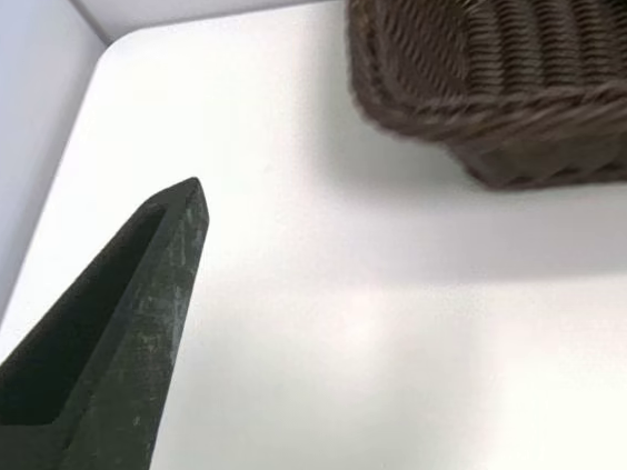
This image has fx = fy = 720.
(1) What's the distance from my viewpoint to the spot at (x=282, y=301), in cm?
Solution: 36 centimeters, roughly.
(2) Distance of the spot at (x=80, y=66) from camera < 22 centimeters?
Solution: No
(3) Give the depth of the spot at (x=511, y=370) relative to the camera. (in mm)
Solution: I'd say 301 millimeters.
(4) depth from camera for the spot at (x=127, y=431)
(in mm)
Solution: Depth: 91 millimeters.
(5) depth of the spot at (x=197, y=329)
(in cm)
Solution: Depth: 37 centimeters.
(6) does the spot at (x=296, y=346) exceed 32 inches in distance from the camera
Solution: No
